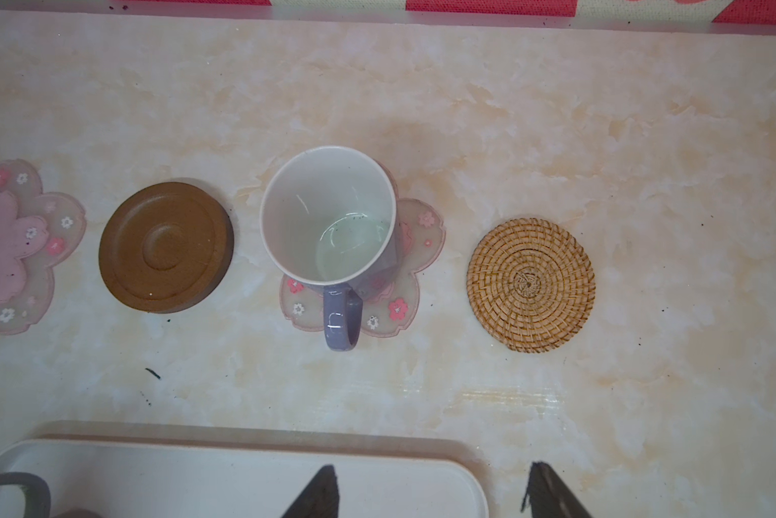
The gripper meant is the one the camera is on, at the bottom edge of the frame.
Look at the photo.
With a tolerance of 5 cm, is the gripper pointed at the rattan coaster near column 530, row 283? True or false? -> false
How far does the pink flower coaster near column 419, row 245 sit from the gripper fingertips (cm)? -> About 22.7 cm.
Find the offset of the lavender cup near column 327, row 220 from the fingertip point, expressed in the gripper frame. (Unit: cm) -> I'd say 9.0 cm left, 0.9 cm up and 22.6 cm forward.
Moving forward 10 cm along where it's aimed, does the hand stay short of the rattan coaster near column 530, row 283? True or false? -> true
